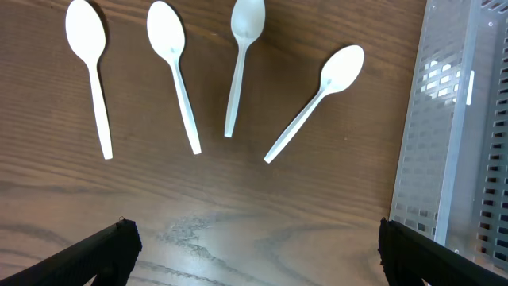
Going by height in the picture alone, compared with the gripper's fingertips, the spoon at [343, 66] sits higher.
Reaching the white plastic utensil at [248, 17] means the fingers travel 9 mm left, 73 mm up and 252 mm forward.
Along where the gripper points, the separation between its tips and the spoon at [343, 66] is 236 mm.
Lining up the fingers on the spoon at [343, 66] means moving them 101 mm right and 22 mm up.
